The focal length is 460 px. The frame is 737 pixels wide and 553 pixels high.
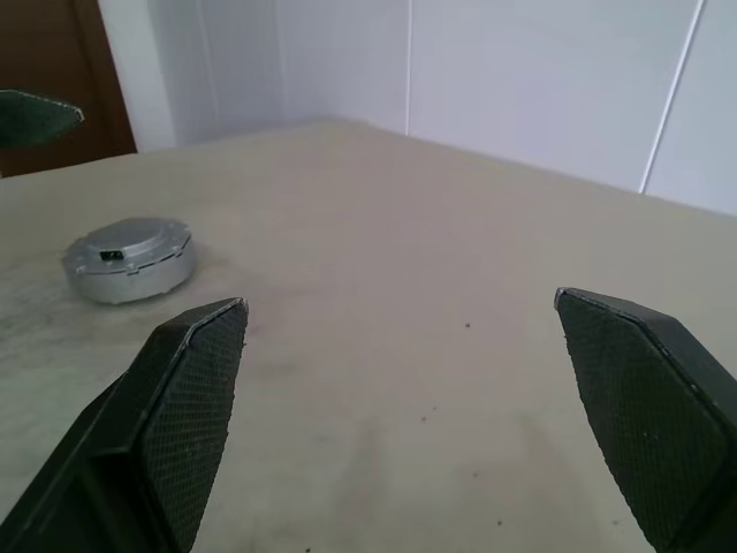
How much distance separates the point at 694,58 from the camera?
0.451 meters

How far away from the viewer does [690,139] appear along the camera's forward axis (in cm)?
48.2

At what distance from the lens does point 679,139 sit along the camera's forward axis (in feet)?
1.602

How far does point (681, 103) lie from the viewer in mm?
475

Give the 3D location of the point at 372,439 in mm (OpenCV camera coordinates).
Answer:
(5, 78, 219)

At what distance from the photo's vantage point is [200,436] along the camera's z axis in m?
0.075

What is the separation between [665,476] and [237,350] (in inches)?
3.09

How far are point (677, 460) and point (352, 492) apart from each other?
0.503 feet

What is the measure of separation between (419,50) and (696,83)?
1.257 ft

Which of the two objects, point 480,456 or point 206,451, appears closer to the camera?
point 206,451

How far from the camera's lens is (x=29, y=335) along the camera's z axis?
294 mm

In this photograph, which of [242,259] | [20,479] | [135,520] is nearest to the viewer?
[135,520]

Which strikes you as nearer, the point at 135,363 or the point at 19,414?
the point at 135,363

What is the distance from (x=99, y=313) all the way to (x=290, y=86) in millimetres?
755

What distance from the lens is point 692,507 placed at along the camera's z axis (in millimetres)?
62

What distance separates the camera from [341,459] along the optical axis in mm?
209

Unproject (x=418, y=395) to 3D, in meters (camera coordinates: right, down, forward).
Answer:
(0.030, 0.063, 0.244)

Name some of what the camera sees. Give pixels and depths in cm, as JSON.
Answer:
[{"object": "motor housing", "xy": [126, 260], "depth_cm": 32.1}]
